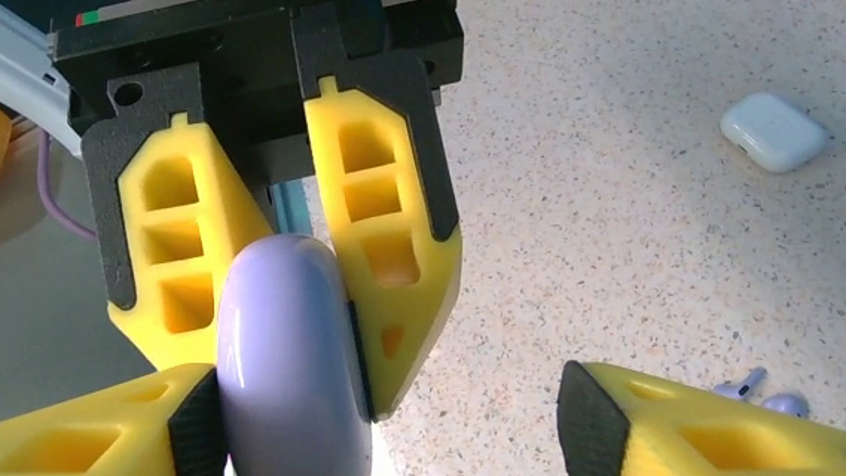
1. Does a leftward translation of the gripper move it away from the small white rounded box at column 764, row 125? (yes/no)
Yes.
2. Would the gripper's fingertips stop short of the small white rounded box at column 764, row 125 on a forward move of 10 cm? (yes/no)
Yes.
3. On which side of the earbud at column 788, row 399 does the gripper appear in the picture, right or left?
left
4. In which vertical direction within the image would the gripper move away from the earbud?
up
